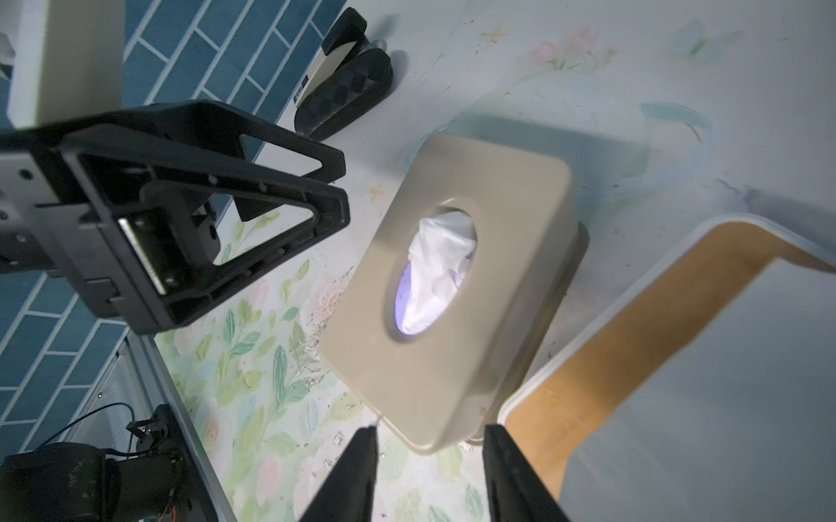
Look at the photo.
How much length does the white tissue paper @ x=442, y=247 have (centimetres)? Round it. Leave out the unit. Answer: 7
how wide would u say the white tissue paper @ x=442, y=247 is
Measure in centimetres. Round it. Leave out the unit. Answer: 3
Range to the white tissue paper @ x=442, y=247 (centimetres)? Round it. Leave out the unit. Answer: 17
